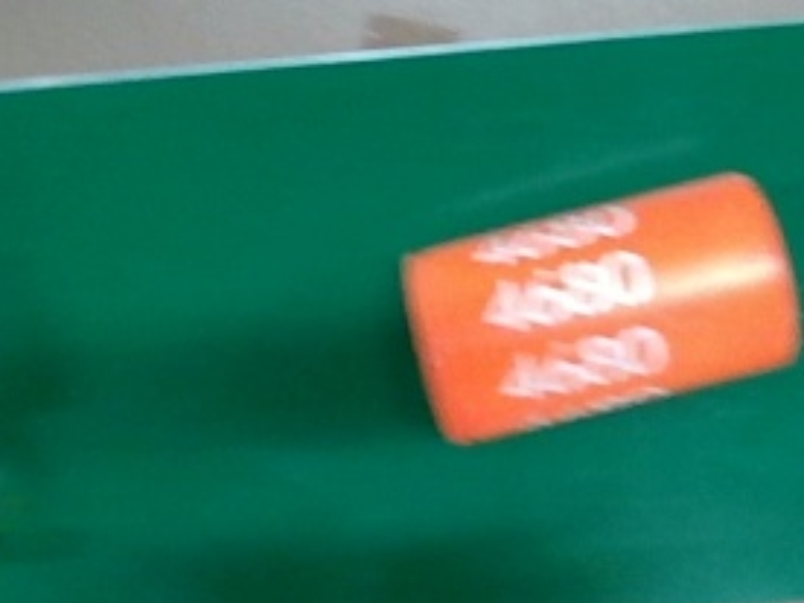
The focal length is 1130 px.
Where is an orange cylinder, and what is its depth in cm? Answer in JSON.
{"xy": [592, 310], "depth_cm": 24.4}
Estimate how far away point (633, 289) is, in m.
0.245
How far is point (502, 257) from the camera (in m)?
0.249
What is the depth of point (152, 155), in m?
0.278
